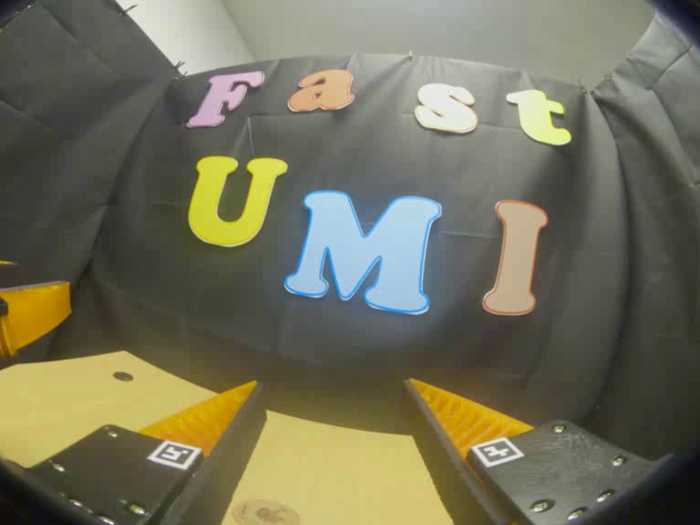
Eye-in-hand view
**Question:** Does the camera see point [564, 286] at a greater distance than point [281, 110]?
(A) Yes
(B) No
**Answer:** (B) No

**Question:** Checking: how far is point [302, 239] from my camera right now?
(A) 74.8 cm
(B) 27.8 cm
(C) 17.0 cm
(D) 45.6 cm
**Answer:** (A) 74.8 cm

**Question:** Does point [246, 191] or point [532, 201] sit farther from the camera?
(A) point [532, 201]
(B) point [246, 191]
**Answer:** (B) point [246, 191]

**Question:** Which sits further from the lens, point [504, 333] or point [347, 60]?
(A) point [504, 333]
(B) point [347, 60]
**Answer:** (B) point [347, 60]

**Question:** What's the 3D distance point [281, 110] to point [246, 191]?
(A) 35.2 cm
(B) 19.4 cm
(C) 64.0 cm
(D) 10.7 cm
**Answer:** (A) 35.2 cm

